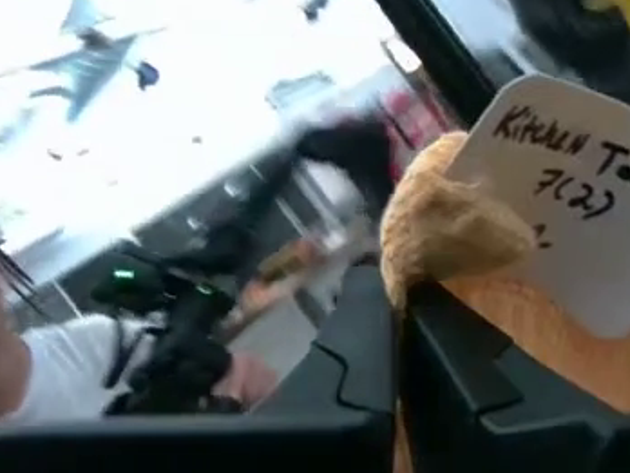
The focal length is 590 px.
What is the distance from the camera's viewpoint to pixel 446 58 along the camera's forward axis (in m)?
0.532

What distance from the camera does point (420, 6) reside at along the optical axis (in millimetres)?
525

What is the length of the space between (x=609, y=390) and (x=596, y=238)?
3.7cm

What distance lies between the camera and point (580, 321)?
4.74 inches

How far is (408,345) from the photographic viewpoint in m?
0.085

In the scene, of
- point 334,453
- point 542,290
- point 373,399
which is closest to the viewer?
point 334,453

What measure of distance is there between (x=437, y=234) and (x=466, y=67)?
477 mm

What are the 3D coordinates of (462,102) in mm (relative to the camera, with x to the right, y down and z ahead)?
(139, -126, 537)

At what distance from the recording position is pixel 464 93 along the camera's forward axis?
0.534m

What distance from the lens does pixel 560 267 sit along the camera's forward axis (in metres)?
0.115

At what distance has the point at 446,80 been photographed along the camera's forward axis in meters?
0.538

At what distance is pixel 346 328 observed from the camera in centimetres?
7.9

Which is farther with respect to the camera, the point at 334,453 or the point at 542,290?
the point at 542,290

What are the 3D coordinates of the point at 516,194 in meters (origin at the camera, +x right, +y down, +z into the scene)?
(0.038, -0.008, 0.107)

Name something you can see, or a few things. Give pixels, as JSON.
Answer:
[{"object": "white handwritten tag", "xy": [601, 220]}]

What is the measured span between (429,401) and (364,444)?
45 mm

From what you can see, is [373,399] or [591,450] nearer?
[591,450]
